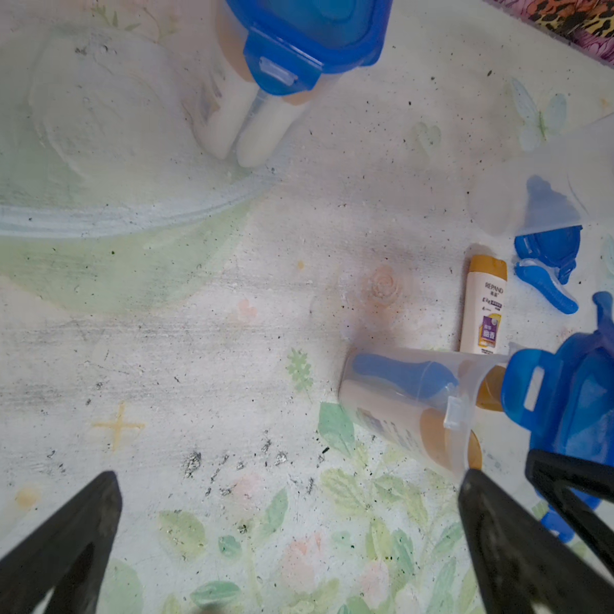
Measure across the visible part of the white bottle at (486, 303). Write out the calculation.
Physical span: about 4.1 cm
Edges: (464, 303), (505, 304)
Span in the image = sqrt((505 - 464)^2 + (304 - 303)^2) = 41 px
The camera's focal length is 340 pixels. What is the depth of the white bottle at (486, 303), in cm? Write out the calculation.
Depth = focal length * physical span / span in the image = 340 * 4.1 / 41 = 34.0 cm
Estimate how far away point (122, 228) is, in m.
0.245
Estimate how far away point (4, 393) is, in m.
0.216
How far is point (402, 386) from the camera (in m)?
0.229
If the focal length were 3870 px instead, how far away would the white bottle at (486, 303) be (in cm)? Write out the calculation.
Depth = focal length * physical span / span in the image = 3870 * 4.1 / 41 = 387.0 cm
